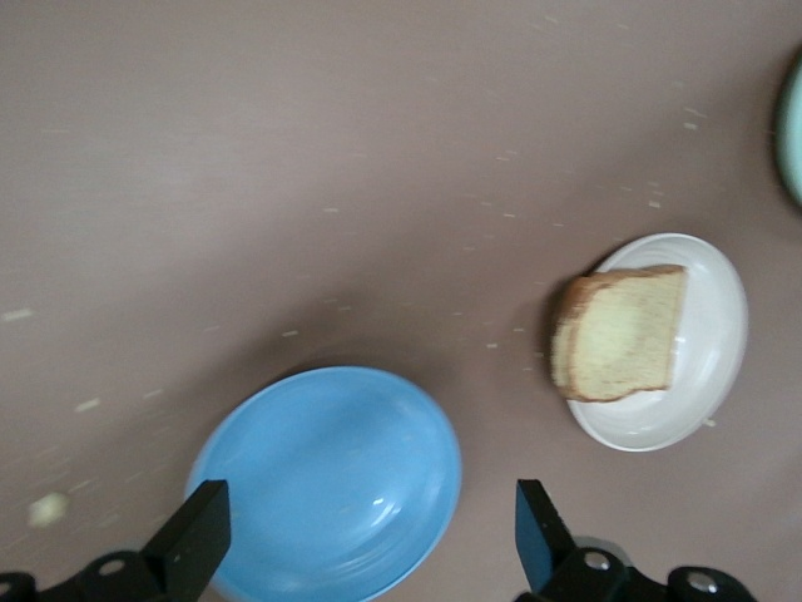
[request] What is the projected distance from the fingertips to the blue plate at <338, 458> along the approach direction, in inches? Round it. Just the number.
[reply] 8
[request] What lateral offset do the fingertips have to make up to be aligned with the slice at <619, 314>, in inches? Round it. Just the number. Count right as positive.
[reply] 7
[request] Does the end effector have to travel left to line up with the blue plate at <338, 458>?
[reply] yes
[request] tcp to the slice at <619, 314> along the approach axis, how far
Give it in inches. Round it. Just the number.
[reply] 9
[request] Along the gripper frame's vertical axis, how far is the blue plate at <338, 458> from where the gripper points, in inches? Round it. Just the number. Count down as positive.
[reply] 3
